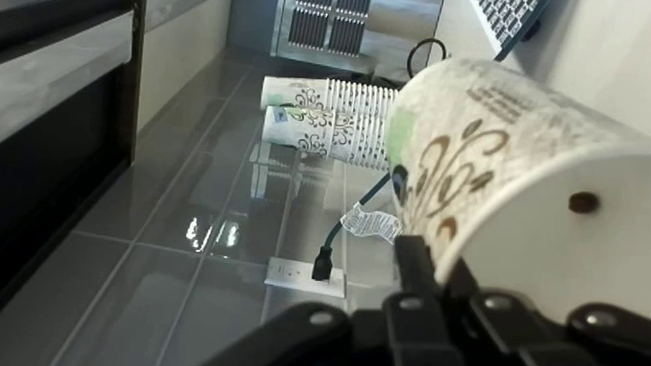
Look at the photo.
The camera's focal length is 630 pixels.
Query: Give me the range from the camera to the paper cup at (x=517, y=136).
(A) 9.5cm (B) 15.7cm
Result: (B) 15.7cm
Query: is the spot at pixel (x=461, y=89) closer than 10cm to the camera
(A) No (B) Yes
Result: (A) No
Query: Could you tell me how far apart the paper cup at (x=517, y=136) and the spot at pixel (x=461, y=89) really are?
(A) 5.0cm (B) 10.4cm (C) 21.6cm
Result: (A) 5.0cm
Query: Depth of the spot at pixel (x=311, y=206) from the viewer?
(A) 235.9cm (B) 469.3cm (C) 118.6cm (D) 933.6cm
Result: (C) 118.6cm
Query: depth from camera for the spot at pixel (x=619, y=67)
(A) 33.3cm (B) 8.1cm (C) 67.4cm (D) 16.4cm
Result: (C) 67.4cm
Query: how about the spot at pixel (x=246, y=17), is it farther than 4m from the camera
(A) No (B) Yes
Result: (A) No
